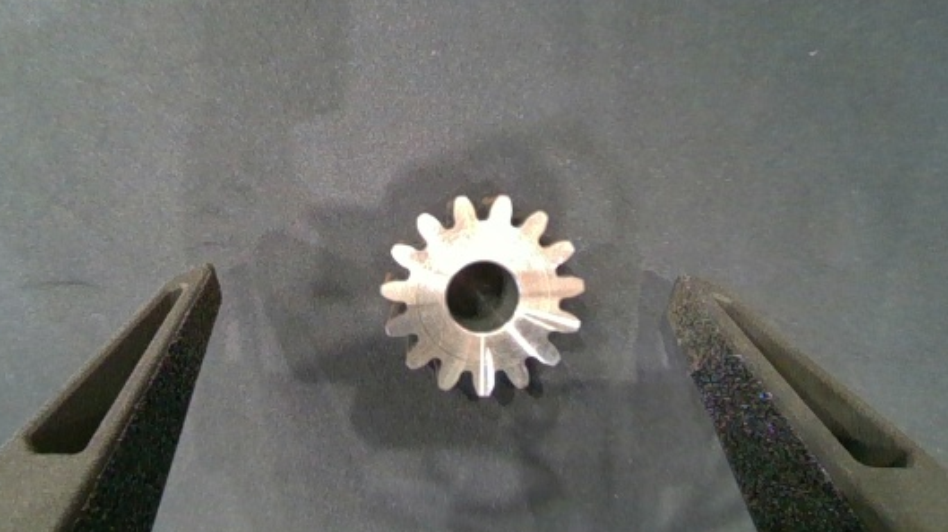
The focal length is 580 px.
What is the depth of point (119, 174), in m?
0.141
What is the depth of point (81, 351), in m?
0.148
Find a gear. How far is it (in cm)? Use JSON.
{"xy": [481, 292], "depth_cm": 13.6}
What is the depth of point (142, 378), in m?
0.089
